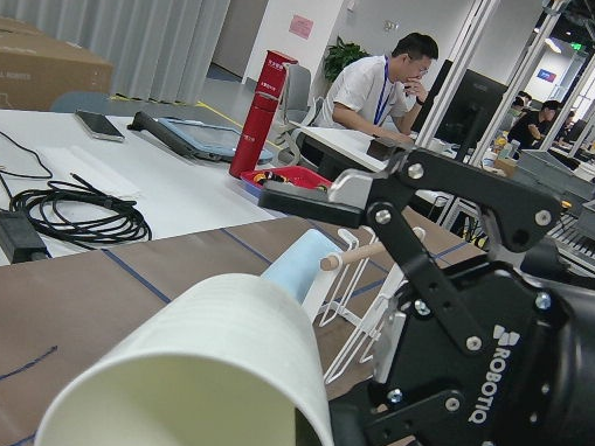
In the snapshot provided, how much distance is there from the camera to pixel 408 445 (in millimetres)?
229

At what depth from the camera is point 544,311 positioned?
20.1 centimetres

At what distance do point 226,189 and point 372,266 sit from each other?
1.502ft

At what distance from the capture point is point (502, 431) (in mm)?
207

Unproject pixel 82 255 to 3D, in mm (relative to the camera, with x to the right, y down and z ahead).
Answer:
(-279, 42, 698)

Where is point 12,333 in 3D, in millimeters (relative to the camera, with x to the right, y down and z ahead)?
(-282, 109, 529)

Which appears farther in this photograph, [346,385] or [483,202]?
[346,385]

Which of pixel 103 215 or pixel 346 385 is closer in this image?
pixel 346 385

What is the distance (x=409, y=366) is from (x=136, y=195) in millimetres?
962

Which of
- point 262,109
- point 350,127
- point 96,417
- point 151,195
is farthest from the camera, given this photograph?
point 350,127

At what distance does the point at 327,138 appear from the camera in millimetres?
2316

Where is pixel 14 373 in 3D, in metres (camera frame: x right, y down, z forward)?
(-0.258, 0.137, 0.486)

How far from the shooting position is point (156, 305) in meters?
0.66

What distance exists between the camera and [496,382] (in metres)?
0.20

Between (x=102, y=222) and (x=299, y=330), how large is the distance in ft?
2.54

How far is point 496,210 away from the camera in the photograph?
19.9cm

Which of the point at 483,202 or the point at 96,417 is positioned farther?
the point at 483,202

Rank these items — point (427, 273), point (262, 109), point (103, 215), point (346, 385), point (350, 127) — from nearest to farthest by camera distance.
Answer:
point (427, 273), point (346, 385), point (103, 215), point (262, 109), point (350, 127)

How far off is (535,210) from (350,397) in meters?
0.10

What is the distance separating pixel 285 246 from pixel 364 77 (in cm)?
195.6

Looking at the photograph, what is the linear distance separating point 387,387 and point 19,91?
3021 millimetres

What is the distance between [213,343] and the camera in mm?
139

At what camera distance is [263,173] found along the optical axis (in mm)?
1409
